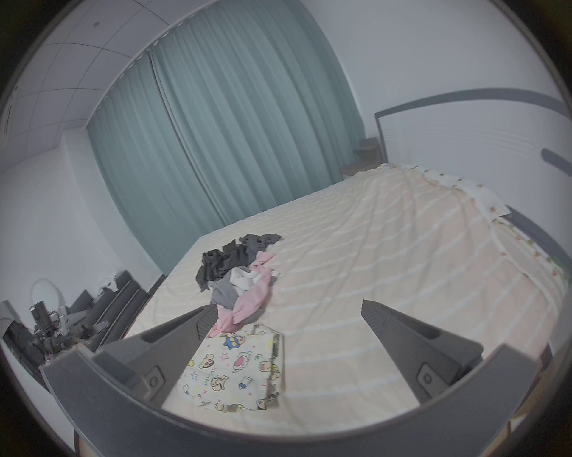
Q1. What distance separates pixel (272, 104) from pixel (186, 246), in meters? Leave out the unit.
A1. 1.940

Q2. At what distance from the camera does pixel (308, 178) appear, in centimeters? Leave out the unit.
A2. 148.3

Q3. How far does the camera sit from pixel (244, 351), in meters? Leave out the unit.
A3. 0.313

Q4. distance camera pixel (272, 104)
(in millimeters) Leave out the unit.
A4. 1157

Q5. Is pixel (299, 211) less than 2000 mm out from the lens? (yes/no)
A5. Yes.

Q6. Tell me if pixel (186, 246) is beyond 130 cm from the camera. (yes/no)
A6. Yes.

